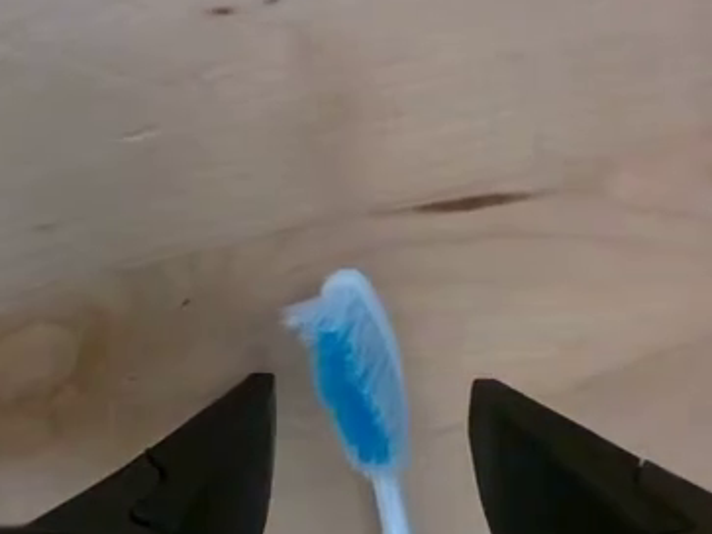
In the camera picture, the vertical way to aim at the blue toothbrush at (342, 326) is up.
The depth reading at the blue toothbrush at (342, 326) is 10 cm.
